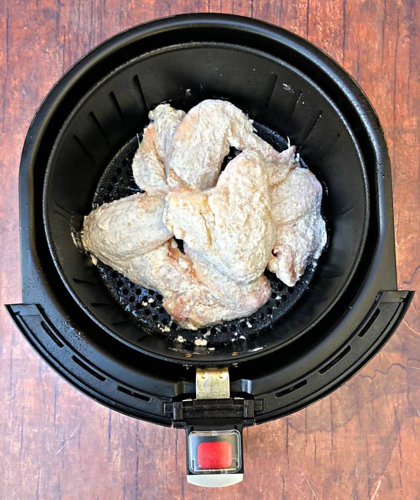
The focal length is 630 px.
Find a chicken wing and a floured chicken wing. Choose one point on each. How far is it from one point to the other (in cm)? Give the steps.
Chicken wing: pixel (228, 219), depth ≈ 43.7 cm
Floured chicken wing: pixel (178, 285), depth ≈ 47.0 cm
Gap across the image ≈ 6.0 cm
Depth gap = 47.0 - 43.7 = 3.3 cm
Distance = √(gap across the image² + depth gap²) = √(6.0² + 3.3²) = 6.8 cm
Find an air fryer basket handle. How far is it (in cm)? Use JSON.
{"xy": [214, 437], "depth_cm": 40.9}
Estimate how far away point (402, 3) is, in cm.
52.2
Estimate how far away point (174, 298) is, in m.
0.47
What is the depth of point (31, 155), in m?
0.42
